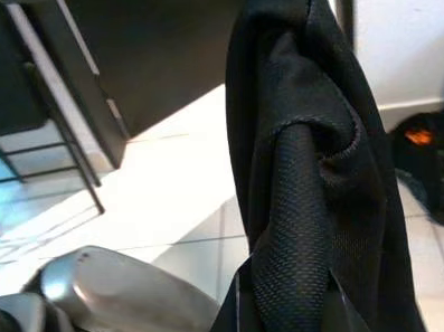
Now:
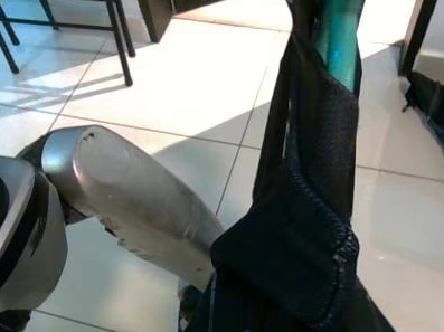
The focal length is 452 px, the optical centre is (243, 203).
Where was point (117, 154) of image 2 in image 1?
[114, 266]
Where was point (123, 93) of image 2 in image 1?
[99, 221]
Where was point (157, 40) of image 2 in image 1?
[118, 166]
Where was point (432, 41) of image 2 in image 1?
hidden
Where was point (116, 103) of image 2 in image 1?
[95, 231]
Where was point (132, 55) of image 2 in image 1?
[99, 185]
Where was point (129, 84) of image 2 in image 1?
[102, 212]
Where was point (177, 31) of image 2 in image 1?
[134, 154]
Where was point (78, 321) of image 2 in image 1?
out of view
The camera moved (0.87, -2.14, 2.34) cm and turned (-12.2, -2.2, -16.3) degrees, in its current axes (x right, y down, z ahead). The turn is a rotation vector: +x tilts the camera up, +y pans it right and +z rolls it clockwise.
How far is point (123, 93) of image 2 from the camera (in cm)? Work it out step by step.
Match in image 1: (99, 221)
Lens distortion: small
With the camera's turn undone = (99, 221) rotated by (12.2, 2.2, 16.3) degrees = (129, 86)
Disparity in y = 86 - 93 = -7 px, too small to triangulate
Depth by eye ~ 124.6 cm
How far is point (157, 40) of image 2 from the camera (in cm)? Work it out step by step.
Match in image 1: (118, 166)
Lens distortion: small
With the camera's turn undone = (118, 166) rotated by (12.2, 2.2, 16.3) degrees = (161, 35)
Disparity in y = 35 - 40 = -5 px, too small to triangulate
Depth by eye ~ 134.5 cm
